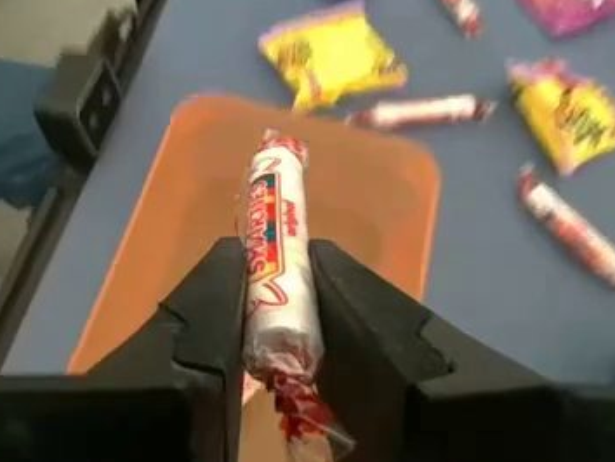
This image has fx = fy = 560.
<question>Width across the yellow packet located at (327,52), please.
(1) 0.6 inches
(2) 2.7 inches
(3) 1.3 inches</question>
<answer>2</answer>
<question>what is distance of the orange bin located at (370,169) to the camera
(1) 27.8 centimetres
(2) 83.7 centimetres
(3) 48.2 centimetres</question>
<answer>1</answer>
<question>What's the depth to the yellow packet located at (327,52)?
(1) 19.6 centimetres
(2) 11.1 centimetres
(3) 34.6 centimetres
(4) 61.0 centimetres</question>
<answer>3</answer>
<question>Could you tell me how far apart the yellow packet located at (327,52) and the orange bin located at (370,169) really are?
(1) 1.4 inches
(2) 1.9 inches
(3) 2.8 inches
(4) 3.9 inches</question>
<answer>4</answer>
